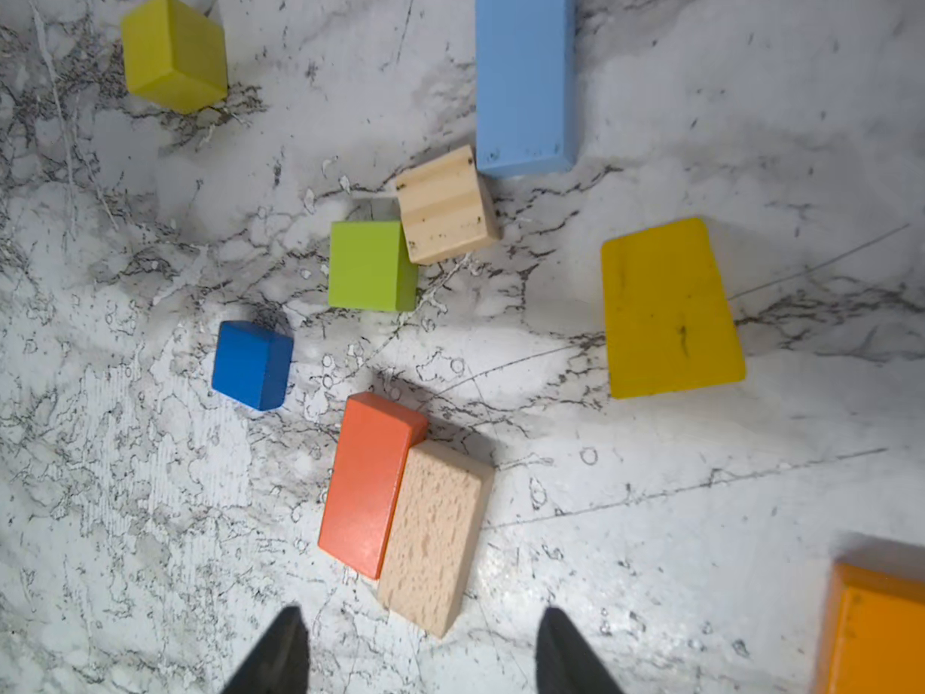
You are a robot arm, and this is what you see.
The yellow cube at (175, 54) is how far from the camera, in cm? Its depth is about 20.5 centimeters.
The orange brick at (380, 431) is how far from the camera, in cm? Its depth is about 18.5 centimeters.
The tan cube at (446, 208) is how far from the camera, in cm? Its depth is about 16.9 centimeters.
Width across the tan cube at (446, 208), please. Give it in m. Close to 0.031 meters.
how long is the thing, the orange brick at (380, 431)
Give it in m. I'd guess 0.063 meters.
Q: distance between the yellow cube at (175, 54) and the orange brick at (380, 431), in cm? Around 16.5 centimeters, point to point.
